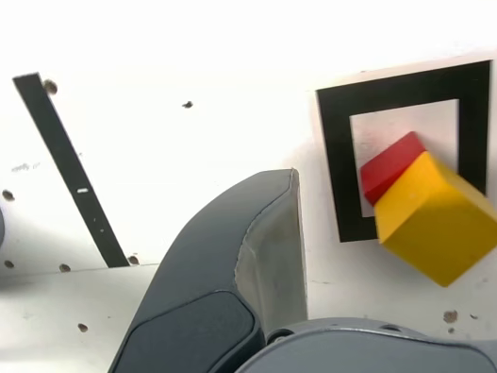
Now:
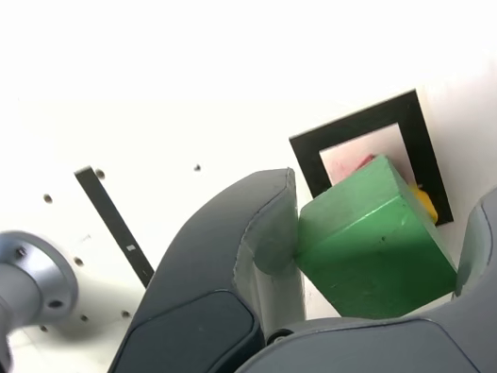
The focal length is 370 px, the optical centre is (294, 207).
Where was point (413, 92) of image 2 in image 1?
[487, 62]
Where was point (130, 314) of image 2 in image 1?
[71, 271]
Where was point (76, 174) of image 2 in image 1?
[16, 80]
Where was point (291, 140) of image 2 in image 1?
[318, 91]
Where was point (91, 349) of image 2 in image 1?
[15, 301]
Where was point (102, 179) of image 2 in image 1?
[52, 94]
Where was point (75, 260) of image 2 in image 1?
[4, 193]
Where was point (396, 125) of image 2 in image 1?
[454, 102]
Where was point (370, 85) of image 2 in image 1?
[436, 42]
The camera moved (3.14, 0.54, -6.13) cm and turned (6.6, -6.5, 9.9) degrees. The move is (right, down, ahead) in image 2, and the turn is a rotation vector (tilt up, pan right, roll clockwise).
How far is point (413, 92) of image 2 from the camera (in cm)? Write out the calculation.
Same point in image 1: (487, 62)
Lens distortion: small
With the camera's turn undone = (487, 62) rotated by (-6.6, 6.5, -9.9) degrees = (508, 67)
Shift in x = 508 - 413 = 95 px
Pixels from centre = 508 - 294 = 214 px
Depth = (focal length * move right - pixels from centre * move ahead) / shift = (370 * 3.14 - 214 * (-6.13)) / 95 = (1161.8 - (-1311.82)) / 95 = 2473.62 / 95 = 26.0 cm
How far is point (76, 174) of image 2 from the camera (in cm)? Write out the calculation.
Same point in image 1: (16, 80)
Lens distortion: small
With the camera's turn undone = (16, 80) rotated by (-6.6, 6.5, -9.9) degrees = (70, 174)
Shift in x = 70 - 76 = -6 px, too small to triangulate
Depth ≈ 32.1 cm
